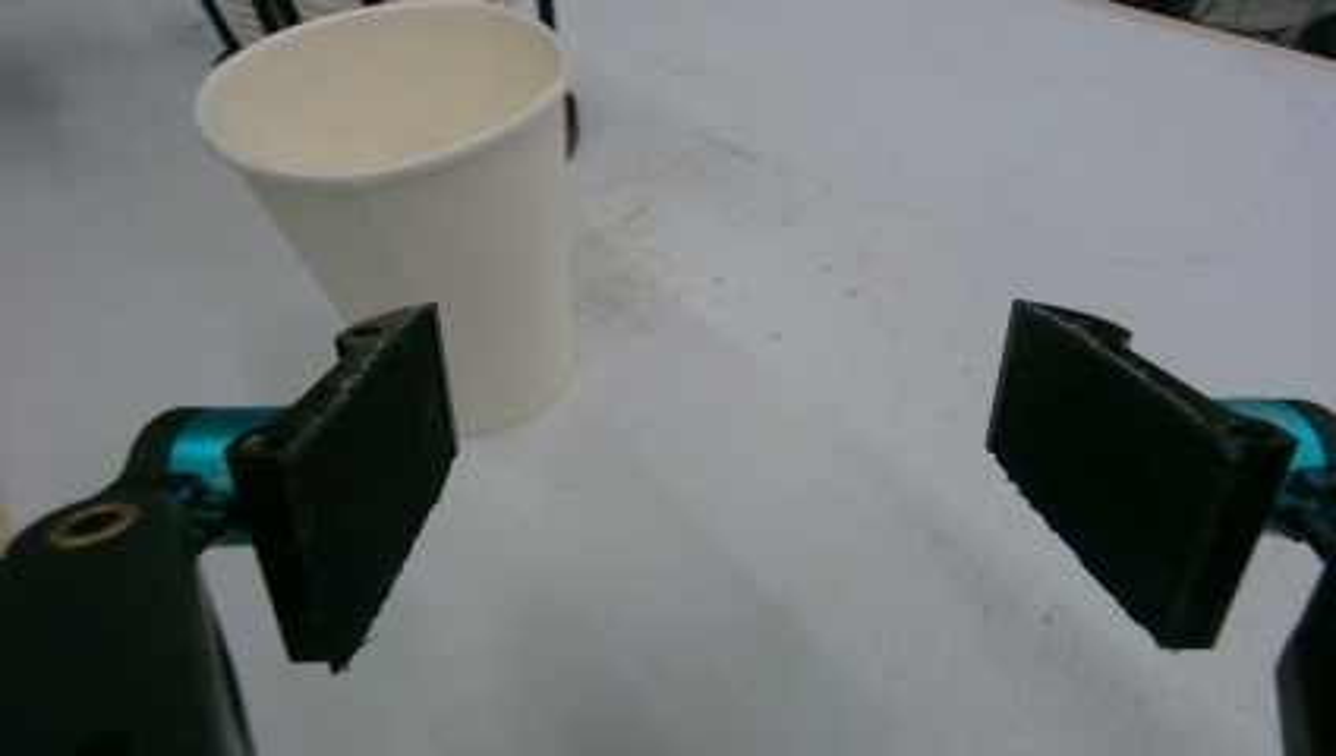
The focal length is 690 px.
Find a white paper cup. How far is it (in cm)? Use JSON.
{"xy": [382, 118], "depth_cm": 17.3}
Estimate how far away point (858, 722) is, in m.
0.14
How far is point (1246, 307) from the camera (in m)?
0.21
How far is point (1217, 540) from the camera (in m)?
0.07
